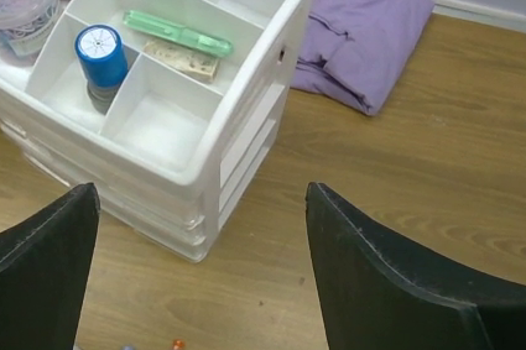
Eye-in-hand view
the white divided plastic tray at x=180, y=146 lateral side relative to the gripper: left
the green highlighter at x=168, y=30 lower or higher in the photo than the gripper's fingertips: higher
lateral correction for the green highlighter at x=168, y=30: left
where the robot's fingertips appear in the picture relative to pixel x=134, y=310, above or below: above
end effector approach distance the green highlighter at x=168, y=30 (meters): 0.188
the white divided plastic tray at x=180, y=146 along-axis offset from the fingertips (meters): 0.120
